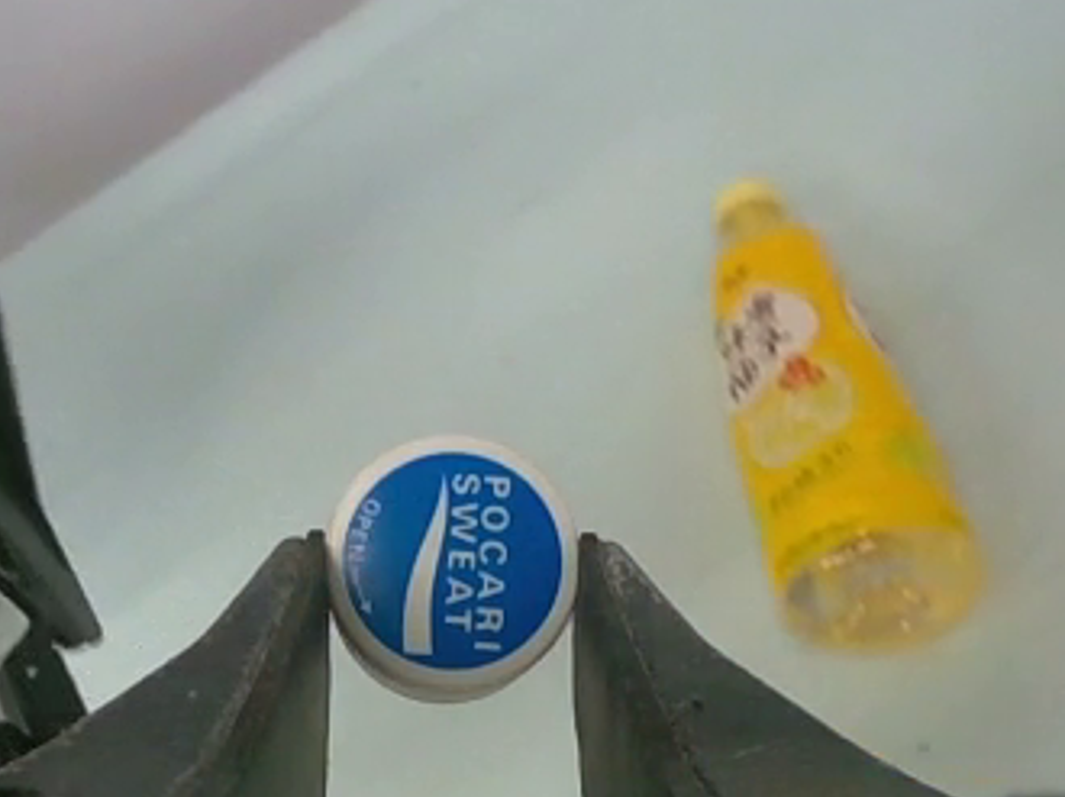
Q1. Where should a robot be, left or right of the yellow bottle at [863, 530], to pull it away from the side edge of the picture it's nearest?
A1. left

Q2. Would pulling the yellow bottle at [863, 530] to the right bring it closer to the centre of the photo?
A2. no

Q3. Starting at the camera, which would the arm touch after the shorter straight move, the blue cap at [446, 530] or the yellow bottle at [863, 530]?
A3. the blue cap

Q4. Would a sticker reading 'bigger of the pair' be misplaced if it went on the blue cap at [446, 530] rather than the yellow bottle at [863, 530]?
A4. yes

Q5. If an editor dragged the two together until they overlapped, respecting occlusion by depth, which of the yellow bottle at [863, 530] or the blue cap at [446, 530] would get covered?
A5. the yellow bottle

